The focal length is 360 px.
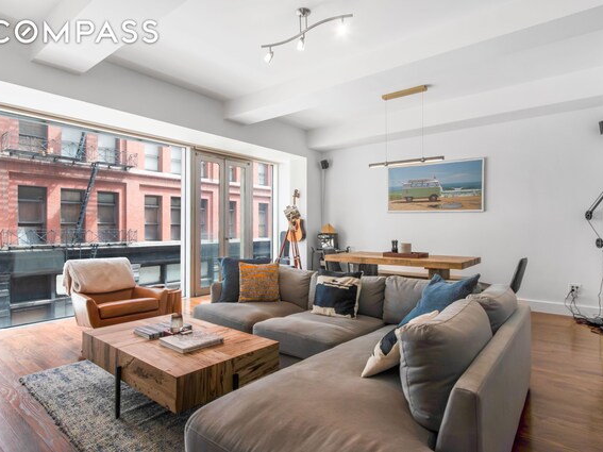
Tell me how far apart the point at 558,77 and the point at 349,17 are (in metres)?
3.02

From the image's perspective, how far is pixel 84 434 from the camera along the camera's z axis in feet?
6.65

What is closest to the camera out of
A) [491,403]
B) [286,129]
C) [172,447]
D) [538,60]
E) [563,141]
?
[491,403]

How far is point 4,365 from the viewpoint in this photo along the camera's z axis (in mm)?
3043

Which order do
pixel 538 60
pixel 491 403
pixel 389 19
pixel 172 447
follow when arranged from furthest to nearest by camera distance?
pixel 538 60, pixel 389 19, pixel 172 447, pixel 491 403

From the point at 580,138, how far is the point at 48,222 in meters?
6.79

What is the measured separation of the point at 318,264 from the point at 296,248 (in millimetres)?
534

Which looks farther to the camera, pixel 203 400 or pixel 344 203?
pixel 344 203

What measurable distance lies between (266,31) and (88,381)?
10.8 feet

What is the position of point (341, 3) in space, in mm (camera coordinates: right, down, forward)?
(329, -1803, 2914)

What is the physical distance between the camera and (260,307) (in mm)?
3371

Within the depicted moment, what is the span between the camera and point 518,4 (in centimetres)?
284

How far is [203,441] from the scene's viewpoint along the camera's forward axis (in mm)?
1384

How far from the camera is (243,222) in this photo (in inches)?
262

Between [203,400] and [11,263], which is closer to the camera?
[203,400]

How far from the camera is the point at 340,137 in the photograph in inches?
251

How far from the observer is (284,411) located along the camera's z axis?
141 cm

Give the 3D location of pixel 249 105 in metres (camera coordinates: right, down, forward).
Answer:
(-0.70, -1.62, 4.85)

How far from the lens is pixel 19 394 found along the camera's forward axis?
2.51 m

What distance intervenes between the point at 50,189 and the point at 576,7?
558cm

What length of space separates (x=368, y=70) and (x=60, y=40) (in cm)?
282

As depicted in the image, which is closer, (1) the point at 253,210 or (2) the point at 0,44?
(2) the point at 0,44

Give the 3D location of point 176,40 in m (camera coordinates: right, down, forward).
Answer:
(-1.22, -1.80, 3.52)
